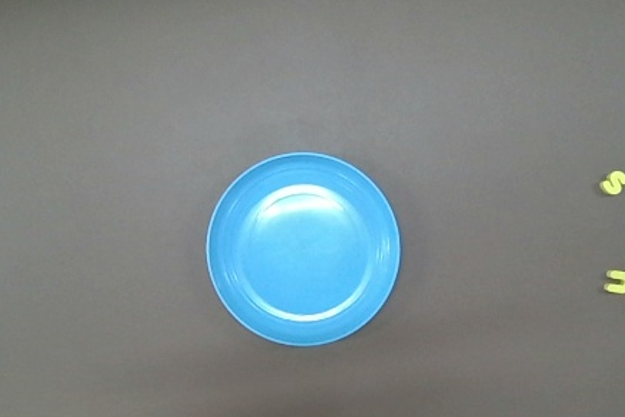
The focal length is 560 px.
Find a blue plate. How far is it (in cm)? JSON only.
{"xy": [303, 249], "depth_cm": 58.5}
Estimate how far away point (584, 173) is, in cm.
57.5
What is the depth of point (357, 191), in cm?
57.0
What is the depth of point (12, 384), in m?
0.614
